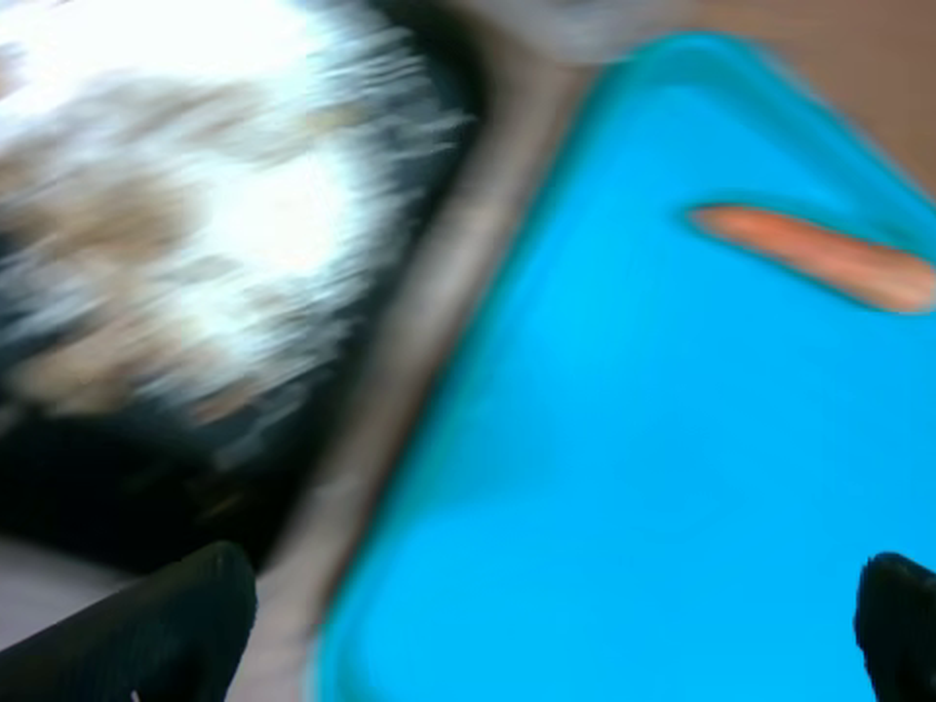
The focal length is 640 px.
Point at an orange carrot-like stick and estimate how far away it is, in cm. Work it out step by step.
Location: (864, 270)
Opposite edges: (813, 277), (828, 231)
Apparent span = sqrt((828 - 813)^2 + (277 - 231)^2) = 48 px
Actual span ≈ 2.0 cm
Depth = focal length * actual span / apparent span = 640 * 2.0 / 48 = 26.7 cm
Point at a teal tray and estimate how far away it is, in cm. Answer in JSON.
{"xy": [704, 431], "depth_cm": 27.2}
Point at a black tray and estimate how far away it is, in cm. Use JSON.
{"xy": [123, 496], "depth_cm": 19.8}
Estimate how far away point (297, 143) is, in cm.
19.7
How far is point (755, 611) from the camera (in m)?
0.297
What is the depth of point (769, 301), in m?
0.274
